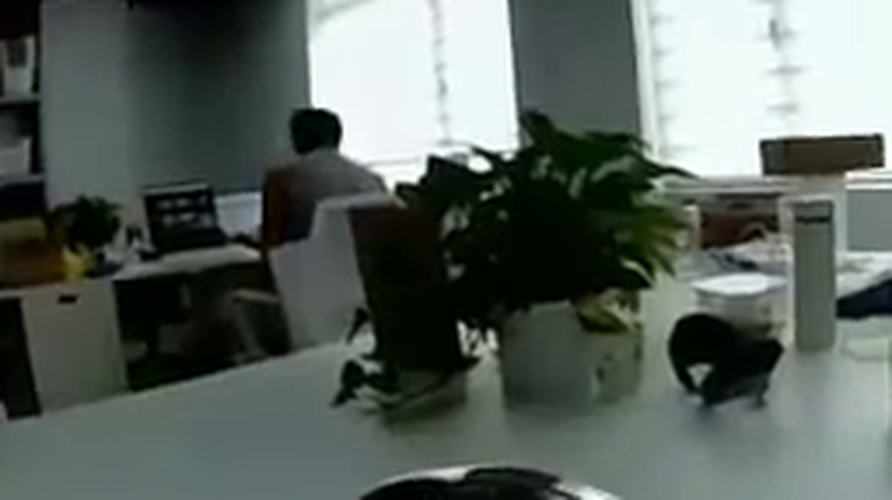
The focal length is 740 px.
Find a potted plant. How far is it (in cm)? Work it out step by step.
Location: (557, 232)
Edge pixels: (500, 361), (572, 134)
Span in pixels = sqrt((572 - 500)^2 + (361 - 134)^2) = 238 px
Physical span ≈ 30.5 cm
Distance = focal length * physical span / span in pixels = 740 * 30.5 / 238 = 94.8 cm
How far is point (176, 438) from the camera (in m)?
0.838
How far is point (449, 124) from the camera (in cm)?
350.1
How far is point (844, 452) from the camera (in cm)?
64.2
